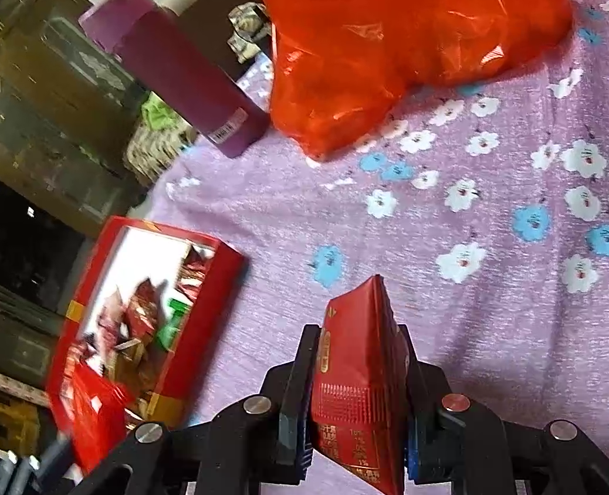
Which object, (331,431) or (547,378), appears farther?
(547,378)

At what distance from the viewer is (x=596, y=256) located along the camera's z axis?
122 millimetres

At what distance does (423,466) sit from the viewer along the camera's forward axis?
6.3 cm

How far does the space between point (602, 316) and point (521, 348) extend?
40 mm

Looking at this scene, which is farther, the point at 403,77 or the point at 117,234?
the point at 117,234

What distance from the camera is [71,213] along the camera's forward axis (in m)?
2.590

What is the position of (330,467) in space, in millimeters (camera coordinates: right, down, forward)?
(10, 114, 162)

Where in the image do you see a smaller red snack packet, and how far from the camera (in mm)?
(361,385), 73 mm

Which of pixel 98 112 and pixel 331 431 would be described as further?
pixel 98 112

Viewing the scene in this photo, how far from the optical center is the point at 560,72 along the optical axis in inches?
6.55

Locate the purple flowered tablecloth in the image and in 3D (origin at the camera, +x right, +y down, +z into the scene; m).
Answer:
(548,309), at (0.106, 0.028, 0.130)

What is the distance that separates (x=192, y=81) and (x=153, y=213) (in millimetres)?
182

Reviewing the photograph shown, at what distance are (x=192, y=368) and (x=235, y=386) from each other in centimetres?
4.0

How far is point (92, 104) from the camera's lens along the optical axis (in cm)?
254.5

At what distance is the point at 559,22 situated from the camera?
166 mm

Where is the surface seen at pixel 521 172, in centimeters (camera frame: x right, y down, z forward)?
(11.6, -4.1, 16.6)

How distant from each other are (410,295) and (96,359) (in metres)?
0.302

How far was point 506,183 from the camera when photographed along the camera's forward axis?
17.0cm

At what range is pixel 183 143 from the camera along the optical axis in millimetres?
1724
